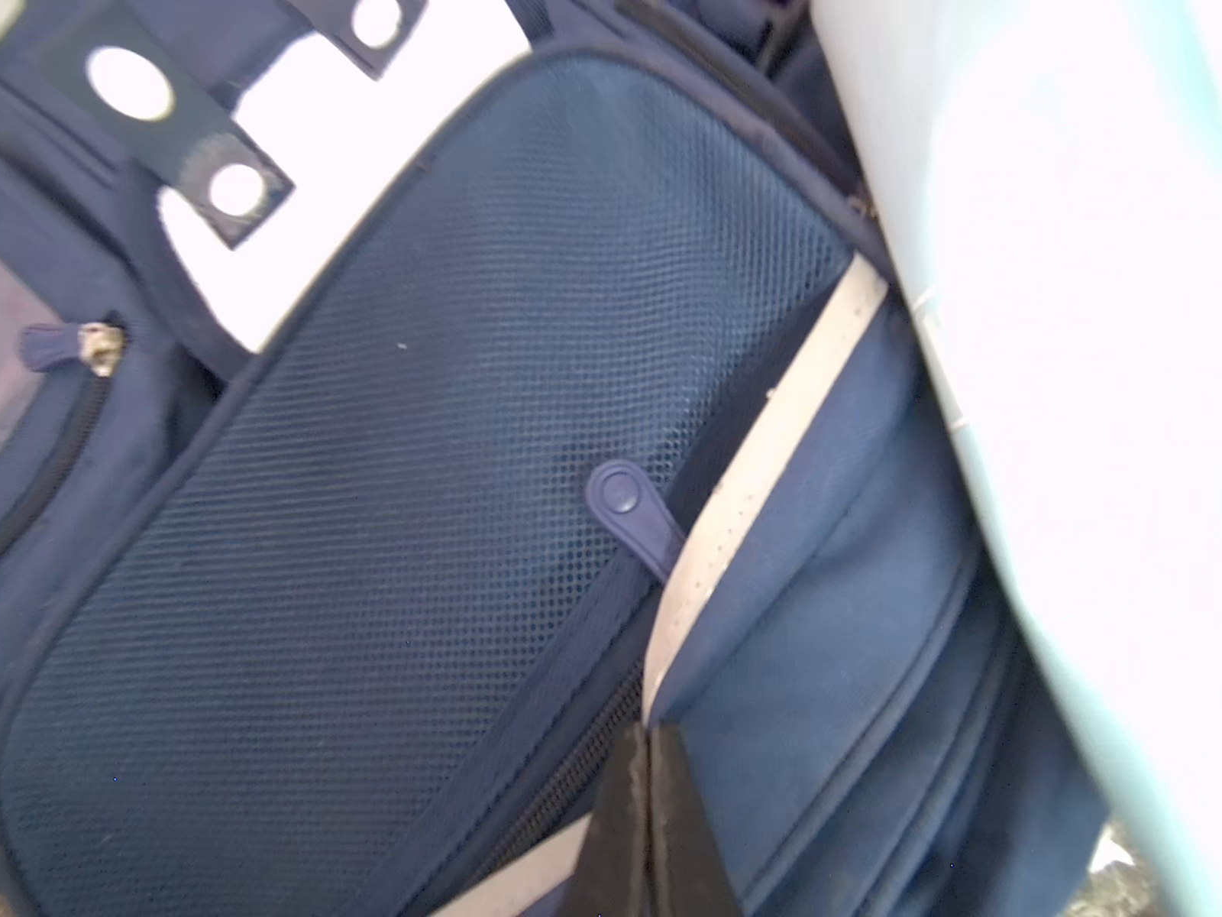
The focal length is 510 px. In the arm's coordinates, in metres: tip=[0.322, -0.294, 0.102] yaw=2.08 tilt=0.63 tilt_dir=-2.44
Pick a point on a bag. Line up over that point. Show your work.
Bag: pixel (324, 689)
Where the gripper would land: (646, 736)
Error right in the picture ≈ -0.070 m
Error up in the picture ≈ 0.007 m
Picture right, in the arm's axes = (cos(yaw), sin(yaw)) = (cos(2.08), sin(2.08)) = (-0.487, 0.873)
Picture up, in the arm's axes = (-sin(yaw), cos(yaw)) = (-0.873, -0.487)
Move = error right × picture right + error up × picture up = -0.070 × (-0.487, 0.873) + 0.007 × (-0.873, -0.487) = (0.028, -0.065) m
Target = tip + move = (0.322, -0.294) + (0.028, -0.065) = (0.350, -0.359) m
Length of the move = √(0.028² + (-0.065)²) = 0.071 m
Lined up already (within 0.02 m)? 0.071 ≥ 0.02, so no
